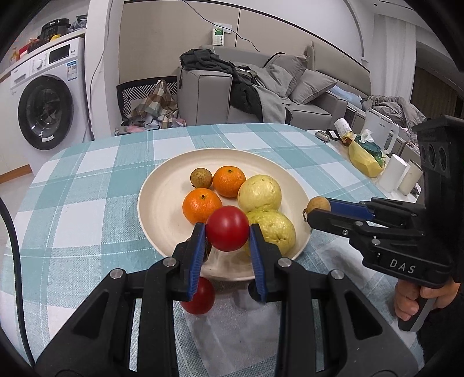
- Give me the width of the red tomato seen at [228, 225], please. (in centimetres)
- 3.0 cm
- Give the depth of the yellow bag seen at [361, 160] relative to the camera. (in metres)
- 0.478 m
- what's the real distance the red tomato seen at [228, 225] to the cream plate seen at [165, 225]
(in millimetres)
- 92 mm
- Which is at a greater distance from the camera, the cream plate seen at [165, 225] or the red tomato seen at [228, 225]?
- The cream plate
